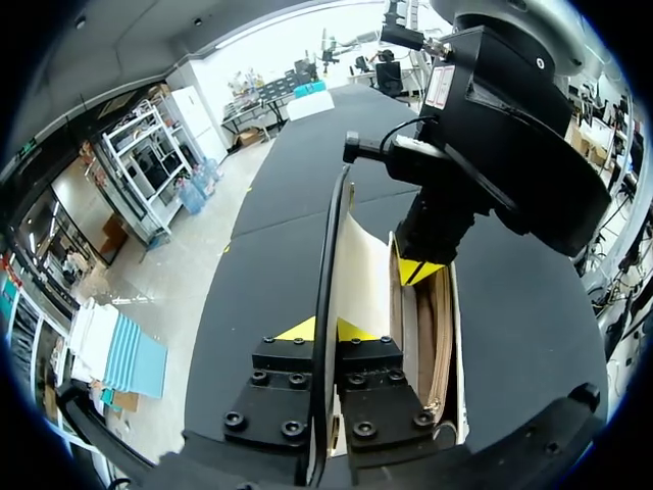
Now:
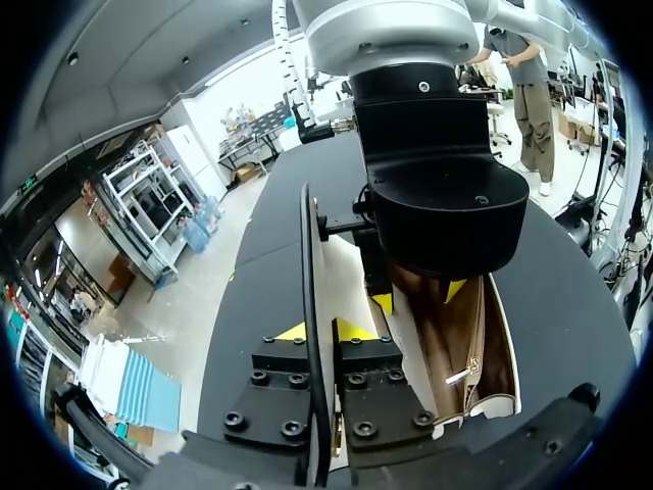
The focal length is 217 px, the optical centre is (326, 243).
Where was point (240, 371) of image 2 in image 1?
[231, 348]
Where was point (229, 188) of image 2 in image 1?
[229, 151]
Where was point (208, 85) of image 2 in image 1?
[219, 47]
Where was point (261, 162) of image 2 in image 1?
[265, 128]
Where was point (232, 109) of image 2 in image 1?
[240, 73]
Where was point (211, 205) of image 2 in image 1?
[210, 168]
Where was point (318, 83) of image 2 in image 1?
[334, 56]
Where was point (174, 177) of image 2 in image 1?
[176, 137]
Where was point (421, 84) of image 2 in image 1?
moved
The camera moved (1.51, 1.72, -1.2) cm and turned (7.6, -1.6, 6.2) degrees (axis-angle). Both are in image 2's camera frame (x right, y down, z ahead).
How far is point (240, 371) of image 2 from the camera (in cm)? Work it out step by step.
Match in image 1: (231, 348)
Lens distortion: too large to triangulate
Estimated depth ≈ 29.3 cm
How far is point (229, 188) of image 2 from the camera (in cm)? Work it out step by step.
Match in image 1: (229, 151)
Lens distortion: too large to triangulate
Estimated depth ≈ 478.5 cm
